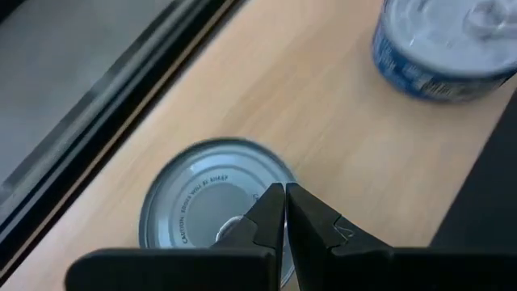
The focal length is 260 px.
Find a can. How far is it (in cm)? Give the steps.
Pixel: (208, 186)
Endpoints: (140, 242), (262, 147)
Size in pixels = √((262 − 140)² + (242 − 147)²) = 155 px
True size ≈ 8.0 cm
Depth = focal length × true size / size in pixels = 260 × 8.0 / 155 = 13.4 cm
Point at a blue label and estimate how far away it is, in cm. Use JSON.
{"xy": [426, 84], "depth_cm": 14.9}
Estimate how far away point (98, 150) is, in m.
0.22
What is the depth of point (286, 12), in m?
0.20
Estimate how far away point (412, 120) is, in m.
0.15
